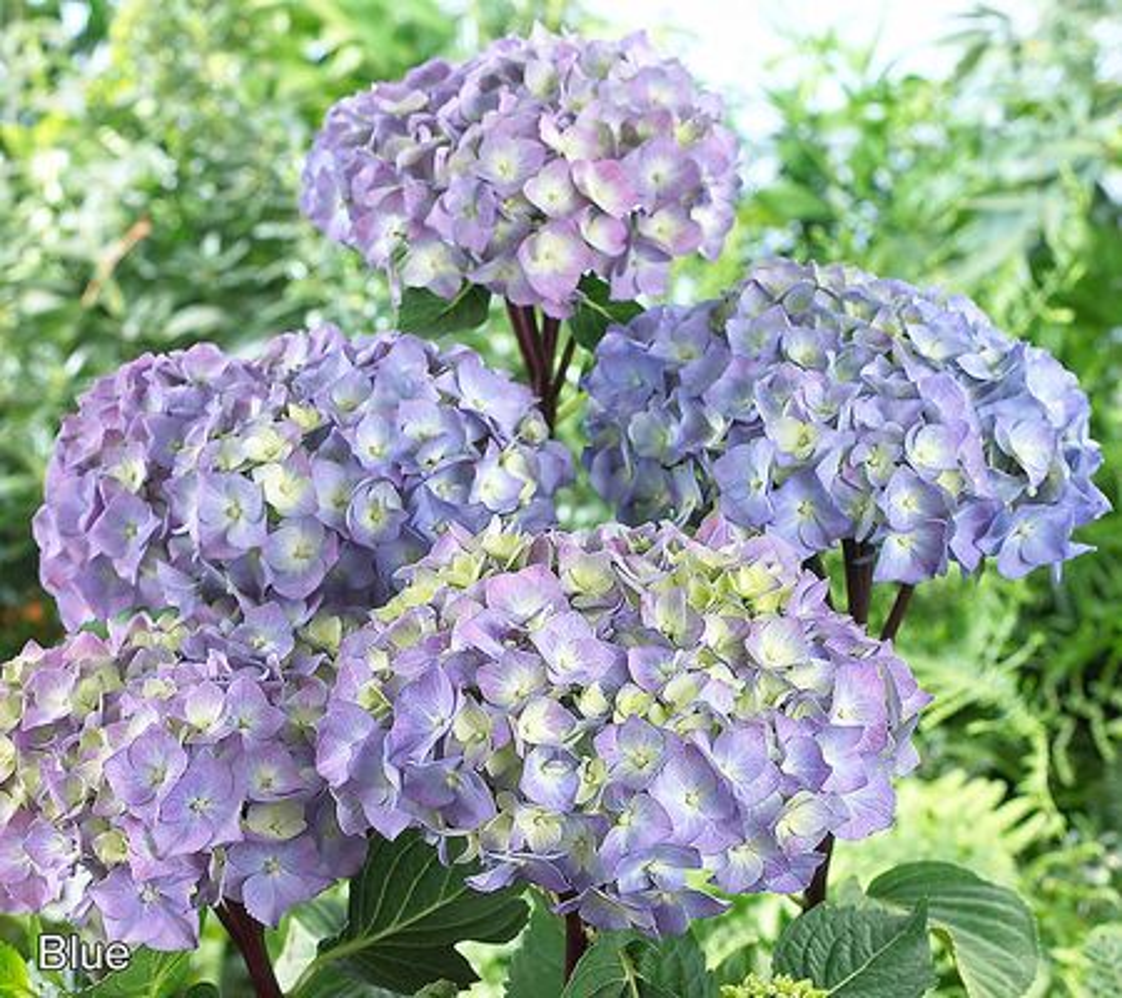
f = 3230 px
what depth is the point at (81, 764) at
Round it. 1.01 meters
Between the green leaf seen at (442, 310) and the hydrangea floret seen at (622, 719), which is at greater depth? The green leaf
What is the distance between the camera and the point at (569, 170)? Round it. 1.13 meters
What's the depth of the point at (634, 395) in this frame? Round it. 1.15 meters
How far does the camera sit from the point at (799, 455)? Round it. 1.10 meters
